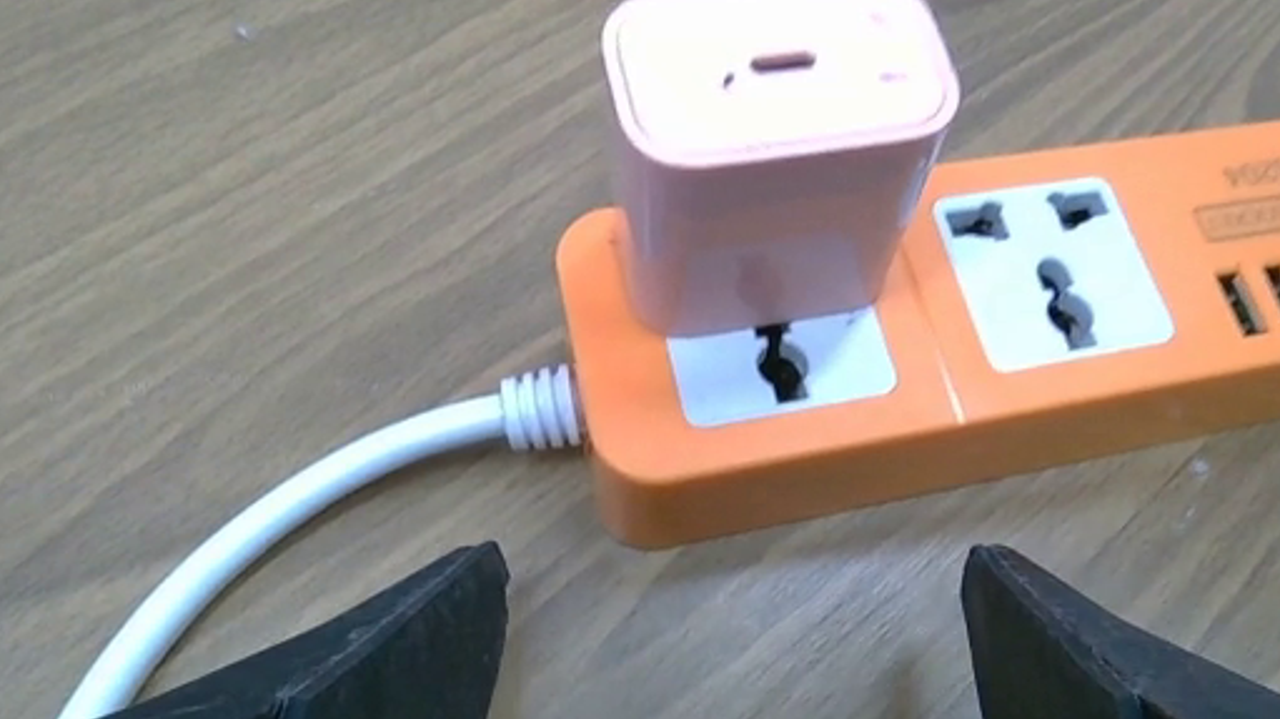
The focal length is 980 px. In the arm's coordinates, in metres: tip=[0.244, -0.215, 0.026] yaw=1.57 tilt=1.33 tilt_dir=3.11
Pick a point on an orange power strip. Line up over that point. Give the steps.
Orange power strip: at (1103, 299)
Where the gripper would land: (727, 600)
Offset right in the image ~ 0.060 m
Offset up in the image ~ 0.043 m
Image right, in the arm's axes = (cos(yaw), sin(yaw)) = (cos(1.57), sin(1.57)) = (0.001, 1.000)
Image up, in the arm's axes = (-sin(yaw), cos(yaw)) = (-1.000, 0.001)
Move = offset right * image right + offset up * image up = 0.060 * (0.001, 1.000) + 0.043 * (-1.000, 0.001) = (-0.043, 0.060) m
Goal = tip + move = (0.244, -0.215) + (-0.043, 0.060) = (0.201, -0.155) m
Length of the move = sqrt((-0.043)**2 + 0.060**2) = 0.074 m
Lined up already (within 0.02 m)? 0.074 >= 0.02, so no
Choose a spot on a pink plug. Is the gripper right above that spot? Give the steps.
Pink plug: at (785, 106)
Where the gripper would land: (727, 600)
Offset right in the image ~ 0.002 m
Offset up in the image ~ 0.039 m
Image right, in the arm's axes = (cos(yaw), sin(yaw)) = (cos(1.57), sin(1.57)) = (0.001, 1.000)
Image up, in the arm's axes = (-sin(yaw), cos(yaw)) = (-1.000, 0.001)
Move = offset right * image right + offset up * image up = 0.002 * (0.001, 1.000) + 0.039 * (-1.000, 0.001) = (-0.039, 0.002) m
Goal = tip + move = (0.244, -0.215) + (-0.039, 0.002) = (0.205, -0.213) m
Length of the move = sqrt((-0.039)**2 + 0.002**2) = 0.039 m
Lined up (within 0.02 m)? 0.039 >= 0.02, so no
